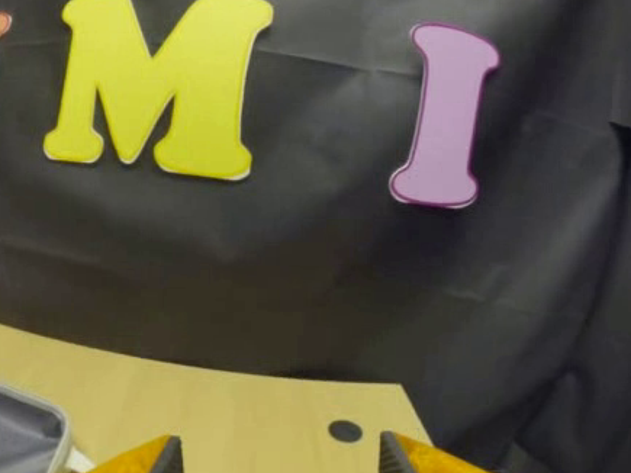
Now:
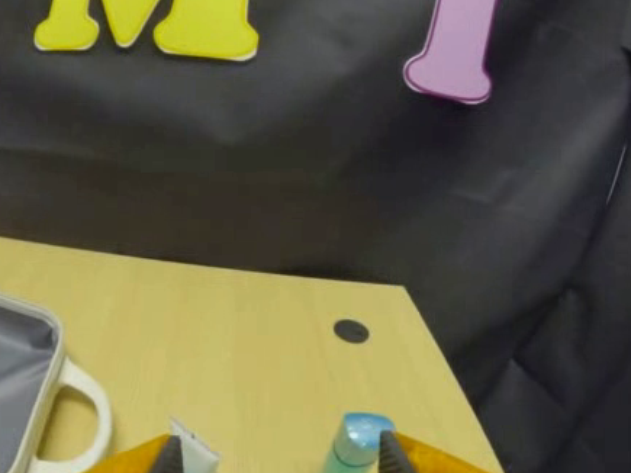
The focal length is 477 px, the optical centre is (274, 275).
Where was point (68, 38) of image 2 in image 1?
[75, 150]
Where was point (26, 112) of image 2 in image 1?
[38, 217]
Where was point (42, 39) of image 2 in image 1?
[51, 149]
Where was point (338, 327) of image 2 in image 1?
[333, 427]
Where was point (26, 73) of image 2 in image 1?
[37, 179]
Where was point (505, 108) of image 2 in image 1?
[494, 204]
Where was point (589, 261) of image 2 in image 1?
[585, 346]
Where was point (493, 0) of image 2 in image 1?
[476, 102]
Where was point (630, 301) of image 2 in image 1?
[626, 381]
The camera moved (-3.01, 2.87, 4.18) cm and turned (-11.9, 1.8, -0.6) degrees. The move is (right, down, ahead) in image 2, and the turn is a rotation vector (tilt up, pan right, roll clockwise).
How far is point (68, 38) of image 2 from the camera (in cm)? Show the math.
Same point in image 1: (75, 150)
Lens distortion: too large to triangulate
Estimated depth ≈ 59.1 cm
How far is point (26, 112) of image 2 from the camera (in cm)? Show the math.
Same point in image 1: (38, 217)
Lens distortion: too large to triangulate
Estimated depth ≈ 65.2 cm
